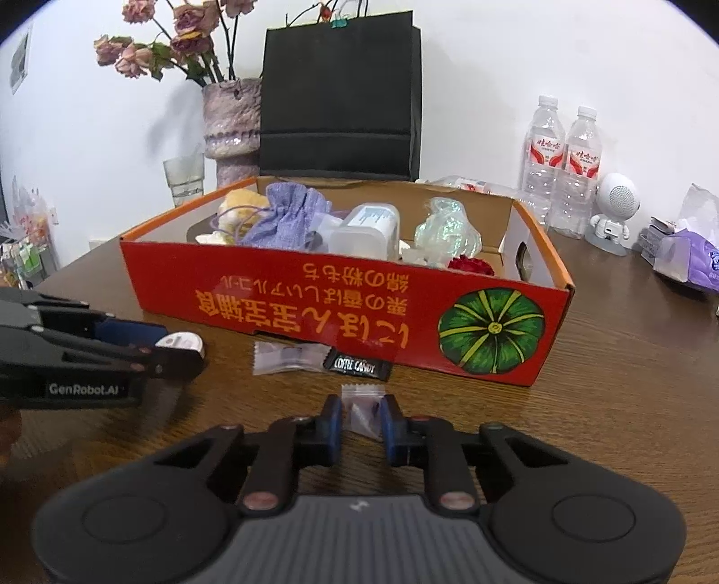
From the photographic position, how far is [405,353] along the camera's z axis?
0.661 feet

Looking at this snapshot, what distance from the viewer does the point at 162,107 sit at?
23.93 inches

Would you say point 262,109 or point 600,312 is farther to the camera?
point 262,109

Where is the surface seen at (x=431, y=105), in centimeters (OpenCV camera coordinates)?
(12.0, -37.5, 47.7)

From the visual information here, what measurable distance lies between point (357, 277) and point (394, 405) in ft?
0.267

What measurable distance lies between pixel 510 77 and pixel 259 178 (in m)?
0.441

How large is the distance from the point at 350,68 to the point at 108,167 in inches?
35.26

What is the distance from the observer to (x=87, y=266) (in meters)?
0.365

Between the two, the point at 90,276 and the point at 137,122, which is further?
the point at 137,122

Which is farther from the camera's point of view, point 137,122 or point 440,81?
point 137,122

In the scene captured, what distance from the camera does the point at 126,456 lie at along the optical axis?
14.0 cm

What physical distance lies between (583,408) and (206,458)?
20.8cm

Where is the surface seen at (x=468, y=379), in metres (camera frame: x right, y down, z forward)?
(0.067, 0.035, 0.199)

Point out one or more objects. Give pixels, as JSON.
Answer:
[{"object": "small clear-wrapped candy", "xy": [359, 404]}]

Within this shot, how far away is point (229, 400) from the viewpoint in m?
0.182

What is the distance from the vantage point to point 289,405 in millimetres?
181

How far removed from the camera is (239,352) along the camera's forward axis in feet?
0.715

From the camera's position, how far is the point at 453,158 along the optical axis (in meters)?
0.519
